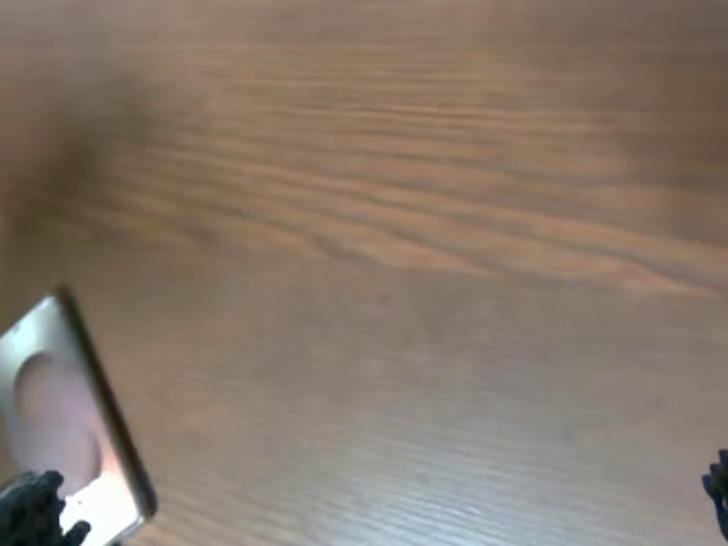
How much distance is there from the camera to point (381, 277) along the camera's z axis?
36.1 centimetres

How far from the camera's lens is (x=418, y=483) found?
0.33 meters

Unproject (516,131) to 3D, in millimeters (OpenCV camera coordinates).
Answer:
(80, -74, 349)

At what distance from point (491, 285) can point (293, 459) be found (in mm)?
141

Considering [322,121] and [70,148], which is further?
[70,148]

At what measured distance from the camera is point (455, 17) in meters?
0.38

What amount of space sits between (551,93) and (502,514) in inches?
8.42

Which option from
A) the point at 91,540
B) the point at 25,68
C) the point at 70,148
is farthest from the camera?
the point at 25,68

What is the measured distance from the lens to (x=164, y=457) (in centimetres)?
39.0

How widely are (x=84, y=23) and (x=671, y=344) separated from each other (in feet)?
1.48

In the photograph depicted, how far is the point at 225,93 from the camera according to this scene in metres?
0.43

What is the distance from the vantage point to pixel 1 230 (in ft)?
1.56

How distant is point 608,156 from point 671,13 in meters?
0.08

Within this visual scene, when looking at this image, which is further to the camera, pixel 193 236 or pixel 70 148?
pixel 70 148

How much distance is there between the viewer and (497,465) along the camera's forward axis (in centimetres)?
32.0

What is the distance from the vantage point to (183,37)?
0.45 metres

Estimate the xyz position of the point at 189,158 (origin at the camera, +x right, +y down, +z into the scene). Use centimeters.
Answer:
(-11.2, -7.4, 42.6)

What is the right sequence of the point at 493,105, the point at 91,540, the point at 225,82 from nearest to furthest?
the point at 493,105
the point at 91,540
the point at 225,82

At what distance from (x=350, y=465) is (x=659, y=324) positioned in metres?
0.17

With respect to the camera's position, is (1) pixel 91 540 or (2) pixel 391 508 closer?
(2) pixel 391 508

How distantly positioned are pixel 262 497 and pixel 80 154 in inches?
10.60

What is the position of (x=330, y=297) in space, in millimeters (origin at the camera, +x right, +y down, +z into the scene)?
(-19, 14, 370)

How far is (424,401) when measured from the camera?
1.113ft
